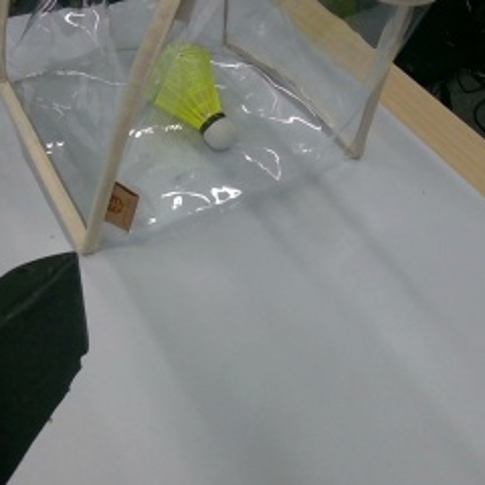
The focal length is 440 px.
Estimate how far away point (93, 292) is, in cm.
28.3
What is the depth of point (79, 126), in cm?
36.2
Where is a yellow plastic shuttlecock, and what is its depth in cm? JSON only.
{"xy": [186, 95], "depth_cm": 36.0}
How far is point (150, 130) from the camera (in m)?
0.374
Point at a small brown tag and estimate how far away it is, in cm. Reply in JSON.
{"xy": [126, 197], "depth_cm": 27.2}
